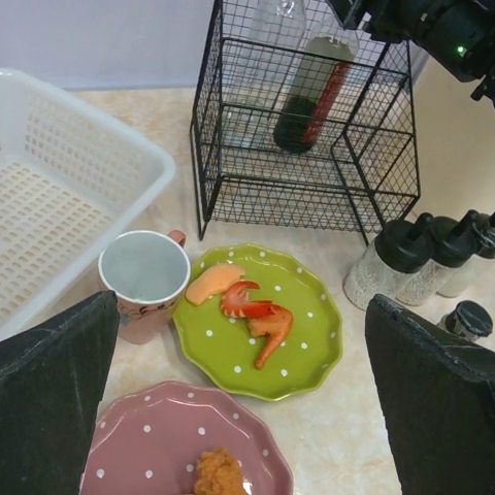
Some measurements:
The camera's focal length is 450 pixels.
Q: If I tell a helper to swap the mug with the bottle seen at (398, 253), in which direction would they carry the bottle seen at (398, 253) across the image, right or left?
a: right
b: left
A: b
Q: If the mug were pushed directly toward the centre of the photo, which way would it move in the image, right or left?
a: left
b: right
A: b
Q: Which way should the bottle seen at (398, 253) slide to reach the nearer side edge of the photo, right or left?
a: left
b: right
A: b
